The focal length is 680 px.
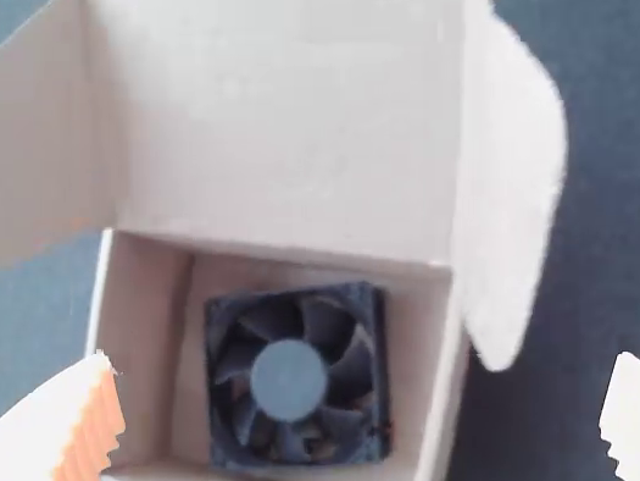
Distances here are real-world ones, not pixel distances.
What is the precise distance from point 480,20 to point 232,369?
231 millimetres

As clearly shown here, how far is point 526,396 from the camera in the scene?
33.3 centimetres

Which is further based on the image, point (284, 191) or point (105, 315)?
point (105, 315)

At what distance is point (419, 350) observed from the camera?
0.346 metres

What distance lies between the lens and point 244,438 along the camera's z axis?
0.344 meters

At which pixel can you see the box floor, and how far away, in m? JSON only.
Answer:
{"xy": [418, 379], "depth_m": 0.344}

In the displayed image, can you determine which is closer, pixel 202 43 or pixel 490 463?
pixel 202 43

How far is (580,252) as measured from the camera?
1.100 feet

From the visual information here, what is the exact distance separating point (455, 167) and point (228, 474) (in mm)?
219

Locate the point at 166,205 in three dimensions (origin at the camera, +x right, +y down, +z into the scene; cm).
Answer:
(-6.9, -1.6, 29.3)

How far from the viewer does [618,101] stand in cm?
33.9

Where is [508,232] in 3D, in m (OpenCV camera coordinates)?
(0.051, -0.002, 0.179)

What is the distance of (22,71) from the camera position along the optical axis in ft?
0.777

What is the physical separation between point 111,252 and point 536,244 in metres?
0.216

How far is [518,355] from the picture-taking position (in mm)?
338

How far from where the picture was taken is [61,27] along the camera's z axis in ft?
0.820

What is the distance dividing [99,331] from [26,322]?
16.4 centimetres

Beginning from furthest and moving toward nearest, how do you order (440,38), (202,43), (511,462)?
(511,462)
(202,43)
(440,38)
